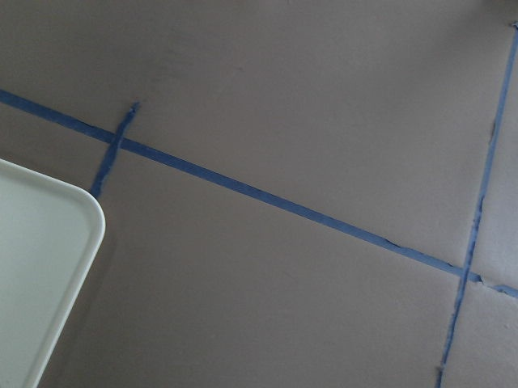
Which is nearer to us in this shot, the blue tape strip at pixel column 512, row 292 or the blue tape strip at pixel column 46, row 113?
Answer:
the blue tape strip at pixel column 46, row 113
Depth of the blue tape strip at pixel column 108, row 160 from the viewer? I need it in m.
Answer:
0.324 m
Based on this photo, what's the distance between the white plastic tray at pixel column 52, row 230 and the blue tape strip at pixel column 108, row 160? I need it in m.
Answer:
0.073 m
